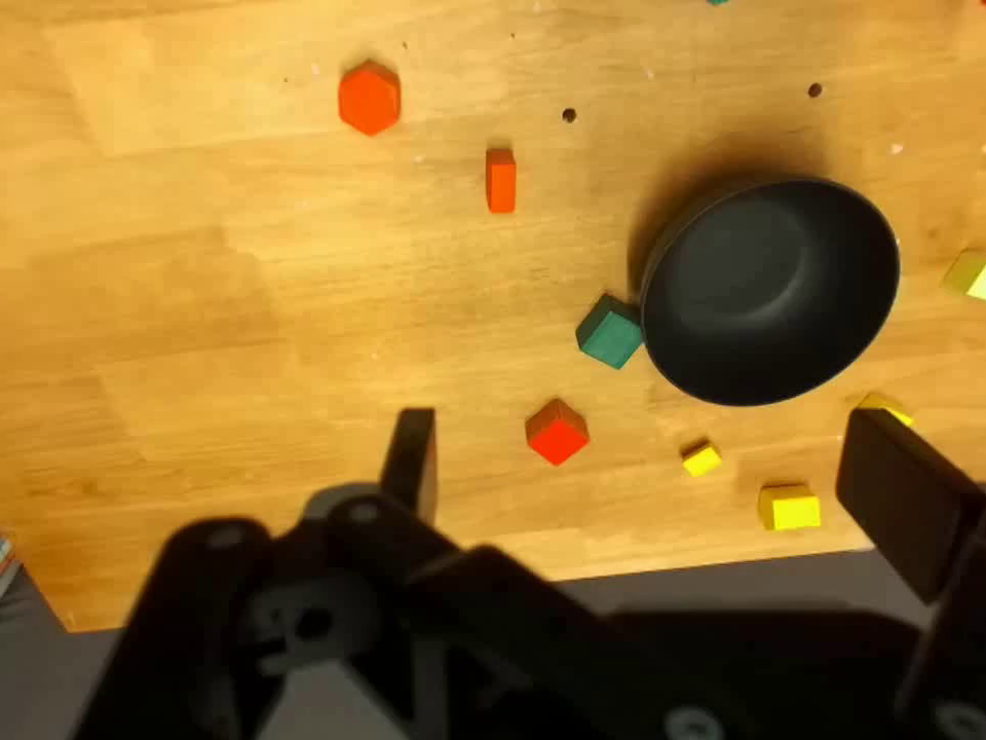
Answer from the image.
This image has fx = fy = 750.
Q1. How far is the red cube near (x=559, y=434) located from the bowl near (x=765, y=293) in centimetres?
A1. 19.0 cm

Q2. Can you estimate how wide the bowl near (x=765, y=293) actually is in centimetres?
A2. 17.6 cm

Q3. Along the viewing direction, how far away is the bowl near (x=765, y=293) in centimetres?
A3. 56.3 cm

